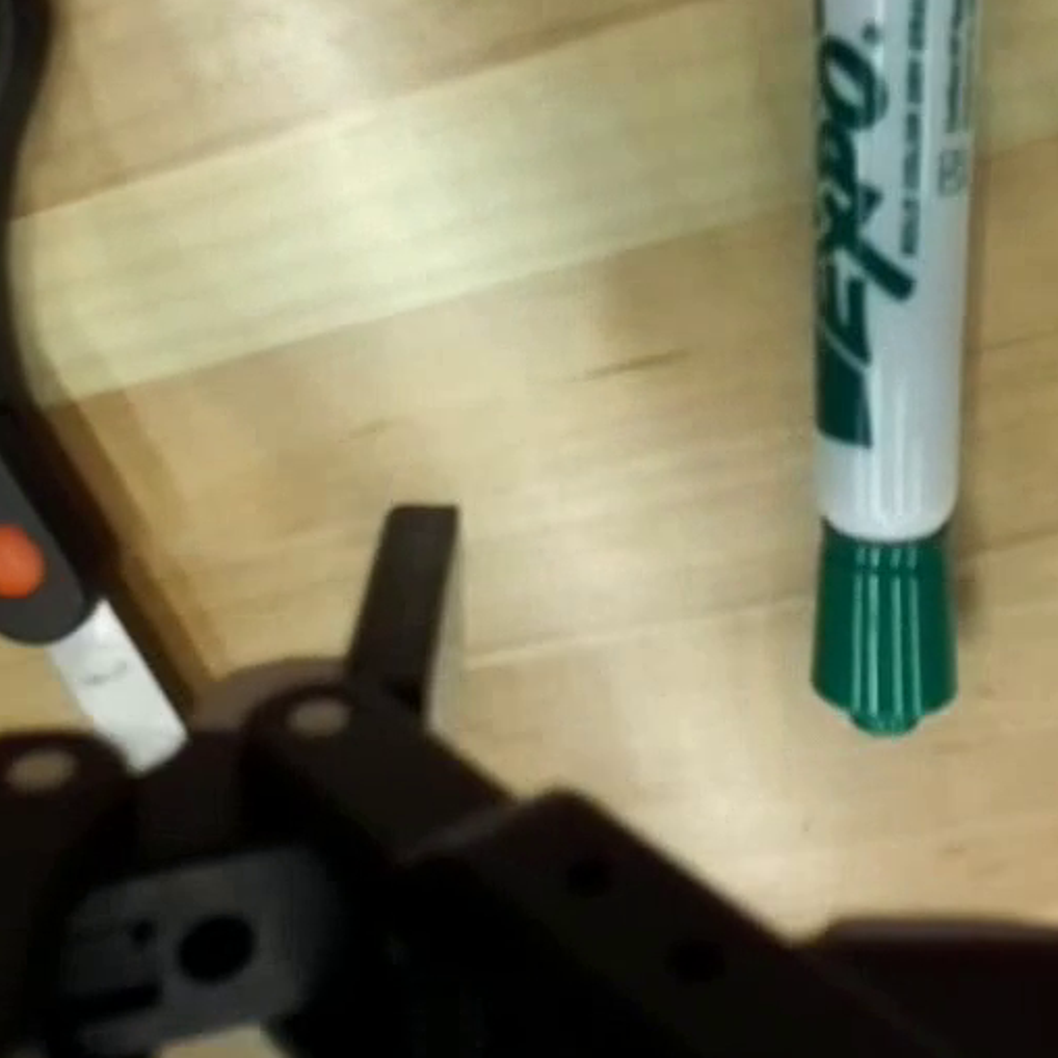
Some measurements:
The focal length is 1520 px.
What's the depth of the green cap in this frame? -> 7.3 inches
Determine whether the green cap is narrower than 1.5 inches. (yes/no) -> yes
